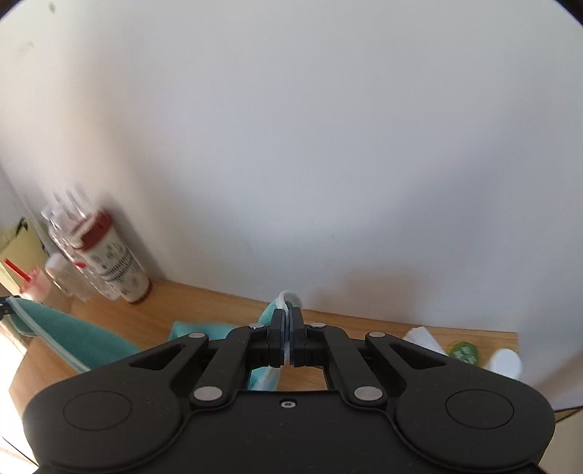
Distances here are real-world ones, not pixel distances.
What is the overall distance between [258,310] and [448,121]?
36.5 centimetres

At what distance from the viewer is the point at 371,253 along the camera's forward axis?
31.3 cm

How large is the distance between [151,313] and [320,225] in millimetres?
367

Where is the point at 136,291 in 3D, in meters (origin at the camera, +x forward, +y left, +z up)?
(0.487, 0.298, -0.078)

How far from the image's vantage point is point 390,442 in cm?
4.1

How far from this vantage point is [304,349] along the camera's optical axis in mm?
95

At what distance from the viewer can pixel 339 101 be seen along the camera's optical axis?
0.644 feet

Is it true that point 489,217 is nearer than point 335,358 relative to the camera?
No

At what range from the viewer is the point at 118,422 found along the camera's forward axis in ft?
0.14

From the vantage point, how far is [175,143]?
28.3cm

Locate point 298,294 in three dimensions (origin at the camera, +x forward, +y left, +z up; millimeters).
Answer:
(419, -22, -63)

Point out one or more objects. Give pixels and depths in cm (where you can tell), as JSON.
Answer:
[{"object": "towel", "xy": [73, 335]}, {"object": "white paper", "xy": [425, 337], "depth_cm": 30.6}]

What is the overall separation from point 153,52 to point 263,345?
0.29m

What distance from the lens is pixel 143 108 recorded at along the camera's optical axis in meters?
0.26

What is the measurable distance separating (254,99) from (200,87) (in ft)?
0.19

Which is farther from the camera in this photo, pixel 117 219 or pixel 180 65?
pixel 117 219

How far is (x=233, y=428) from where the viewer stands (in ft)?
0.15

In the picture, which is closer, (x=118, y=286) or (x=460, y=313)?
(x=460, y=313)
